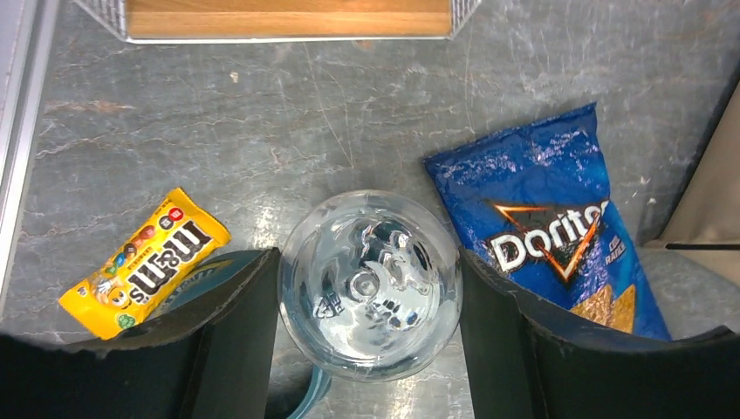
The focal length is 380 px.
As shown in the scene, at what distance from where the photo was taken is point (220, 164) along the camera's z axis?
34.5 cm

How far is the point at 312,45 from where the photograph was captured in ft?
1.16

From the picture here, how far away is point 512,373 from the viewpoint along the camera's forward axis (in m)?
0.08

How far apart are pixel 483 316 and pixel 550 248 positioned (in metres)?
0.27

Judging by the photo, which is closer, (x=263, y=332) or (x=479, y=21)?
(x=263, y=332)

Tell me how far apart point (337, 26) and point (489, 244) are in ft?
0.81

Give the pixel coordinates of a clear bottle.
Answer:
(371, 297)

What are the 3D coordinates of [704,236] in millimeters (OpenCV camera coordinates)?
(317, 25, 360)

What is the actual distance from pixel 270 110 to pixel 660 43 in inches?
16.62

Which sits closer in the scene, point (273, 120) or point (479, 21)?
point (273, 120)

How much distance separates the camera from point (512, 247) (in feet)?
1.14

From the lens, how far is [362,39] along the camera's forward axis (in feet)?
1.18

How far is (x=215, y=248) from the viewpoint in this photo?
338 millimetres

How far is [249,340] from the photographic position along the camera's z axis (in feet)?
0.32

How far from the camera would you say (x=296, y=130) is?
354 mm

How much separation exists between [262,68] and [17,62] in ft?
0.68

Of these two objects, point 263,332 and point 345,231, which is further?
point 345,231

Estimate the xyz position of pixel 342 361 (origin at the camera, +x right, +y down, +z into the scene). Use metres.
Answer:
(-0.012, 0.054, 0.133)
